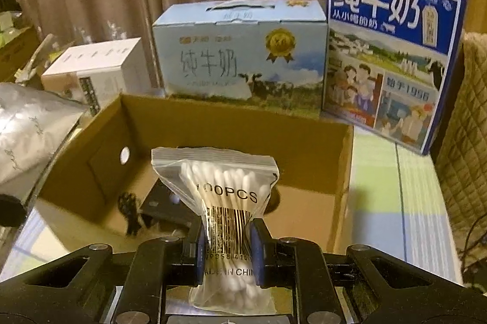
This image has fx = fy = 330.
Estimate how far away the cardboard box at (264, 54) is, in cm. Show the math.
True size: about 26.9 cm
Edges: (155, 47), (325, 59)
Size in the image = sqrt((325 - 155)^2 + (59 - 47)^2) = 170 px
Depth = focal length * true size / size in the image = 330 * 26.9 / 170 = 52.2 cm
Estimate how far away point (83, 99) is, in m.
0.58
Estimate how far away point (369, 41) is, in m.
0.46
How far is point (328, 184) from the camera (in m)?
0.43
